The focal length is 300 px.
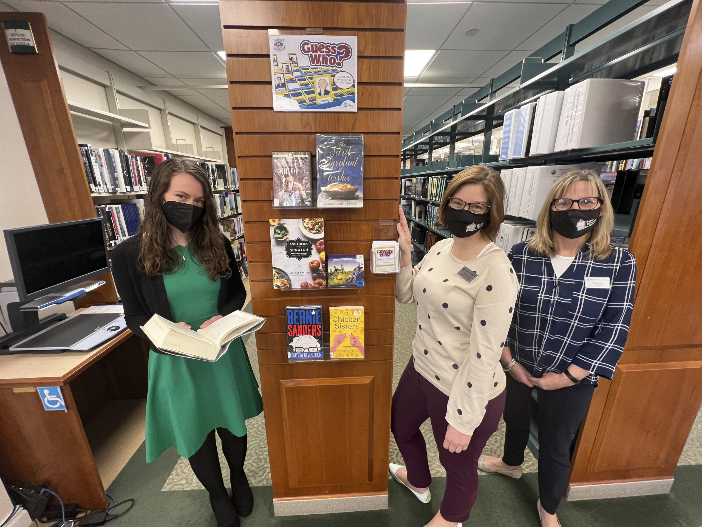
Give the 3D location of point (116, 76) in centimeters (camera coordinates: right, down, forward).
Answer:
(-304, -242, 389)

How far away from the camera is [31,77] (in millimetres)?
1824

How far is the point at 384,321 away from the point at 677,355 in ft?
4.70

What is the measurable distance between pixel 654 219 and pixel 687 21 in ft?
3.12

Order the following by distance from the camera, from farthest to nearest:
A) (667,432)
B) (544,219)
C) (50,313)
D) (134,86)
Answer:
(134,86) > (50,313) > (667,432) > (544,219)

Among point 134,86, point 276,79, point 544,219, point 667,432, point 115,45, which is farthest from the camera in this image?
point 134,86

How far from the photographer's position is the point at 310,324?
47.6 inches

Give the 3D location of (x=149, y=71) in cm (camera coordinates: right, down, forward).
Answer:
(-279, -266, 416)

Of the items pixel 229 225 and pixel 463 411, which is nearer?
pixel 463 411

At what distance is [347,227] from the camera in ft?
3.78

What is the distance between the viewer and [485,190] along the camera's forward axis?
1082 mm

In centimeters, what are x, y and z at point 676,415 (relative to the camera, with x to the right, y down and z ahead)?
(164, 77, 151)

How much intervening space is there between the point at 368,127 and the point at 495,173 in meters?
0.49

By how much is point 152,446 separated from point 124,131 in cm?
361

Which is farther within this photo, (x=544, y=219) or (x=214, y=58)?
(x=214, y=58)

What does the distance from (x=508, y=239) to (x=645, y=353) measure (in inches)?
41.5

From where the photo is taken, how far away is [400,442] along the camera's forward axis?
4.86 ft

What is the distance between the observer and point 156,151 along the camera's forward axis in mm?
3674

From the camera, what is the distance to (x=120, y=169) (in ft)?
8.92

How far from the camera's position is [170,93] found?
5.25 metres

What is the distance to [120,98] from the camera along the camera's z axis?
4051 millimetres

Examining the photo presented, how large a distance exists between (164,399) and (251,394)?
358 mm

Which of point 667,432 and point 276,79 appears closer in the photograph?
point 276,79
